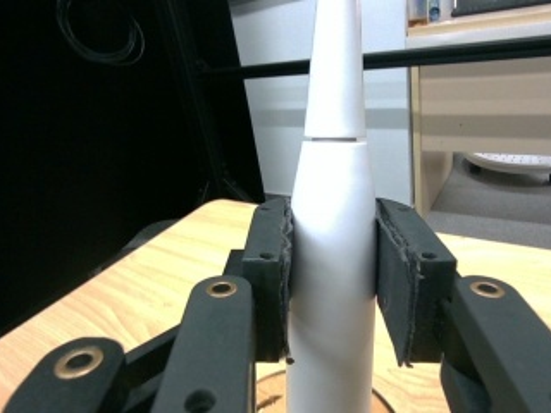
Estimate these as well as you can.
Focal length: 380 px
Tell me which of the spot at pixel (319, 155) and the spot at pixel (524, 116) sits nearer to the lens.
spot at pixel (319, 155)
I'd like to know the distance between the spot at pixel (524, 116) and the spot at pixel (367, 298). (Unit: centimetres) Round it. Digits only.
122
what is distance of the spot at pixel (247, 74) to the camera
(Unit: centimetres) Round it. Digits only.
122
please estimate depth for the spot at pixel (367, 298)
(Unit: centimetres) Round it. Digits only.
11
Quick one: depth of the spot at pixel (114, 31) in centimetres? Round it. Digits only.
127
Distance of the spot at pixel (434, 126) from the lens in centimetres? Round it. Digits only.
122
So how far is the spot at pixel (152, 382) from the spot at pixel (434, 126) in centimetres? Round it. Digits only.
131
